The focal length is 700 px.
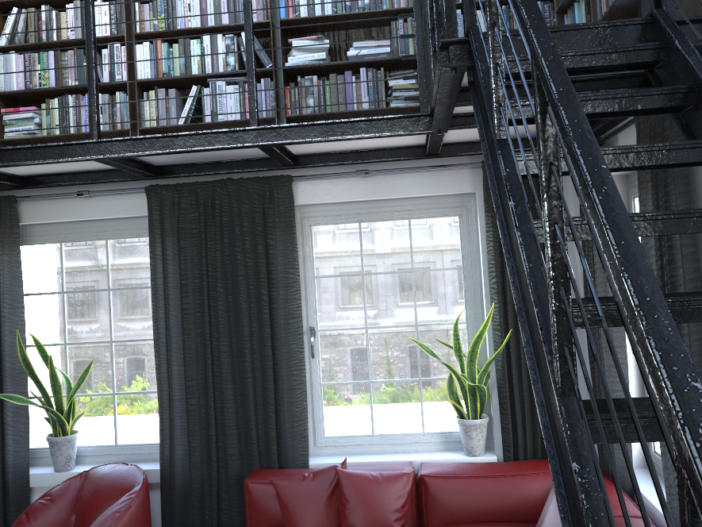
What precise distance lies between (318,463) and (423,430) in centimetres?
68

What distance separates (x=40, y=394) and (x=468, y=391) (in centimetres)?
281

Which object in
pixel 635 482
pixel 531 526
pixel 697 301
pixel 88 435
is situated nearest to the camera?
pixel 635 482

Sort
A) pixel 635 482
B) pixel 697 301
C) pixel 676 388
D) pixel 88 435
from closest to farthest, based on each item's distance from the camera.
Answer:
pixel 676 388 < pixel 635 482 < pixel 697 301 < pixel 88 435

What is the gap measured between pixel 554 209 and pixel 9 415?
423cm

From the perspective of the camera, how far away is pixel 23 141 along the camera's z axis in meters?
4.34

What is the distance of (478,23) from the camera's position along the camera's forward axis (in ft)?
6.72

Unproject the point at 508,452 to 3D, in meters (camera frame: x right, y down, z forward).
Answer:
(0.93, 1.11, 4.22)

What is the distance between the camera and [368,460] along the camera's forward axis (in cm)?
435

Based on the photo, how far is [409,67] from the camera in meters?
4.28

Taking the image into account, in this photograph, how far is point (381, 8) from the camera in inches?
161

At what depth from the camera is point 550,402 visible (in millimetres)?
1344

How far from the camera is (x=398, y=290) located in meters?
4.50

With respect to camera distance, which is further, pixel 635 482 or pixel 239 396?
pixel 239 396

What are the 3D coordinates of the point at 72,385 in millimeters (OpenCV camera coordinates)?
(-1804, 787, 4575)

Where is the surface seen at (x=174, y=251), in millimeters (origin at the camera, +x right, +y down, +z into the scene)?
(-1105, -73, 4378)

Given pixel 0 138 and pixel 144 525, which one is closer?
pixel 144 525

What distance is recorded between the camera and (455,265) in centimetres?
447

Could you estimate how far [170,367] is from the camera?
4343mm

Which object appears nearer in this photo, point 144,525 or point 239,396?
point 144,525

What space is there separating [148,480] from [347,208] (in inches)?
83.3

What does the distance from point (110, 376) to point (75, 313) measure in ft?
1.57

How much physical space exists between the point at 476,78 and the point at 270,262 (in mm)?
2412
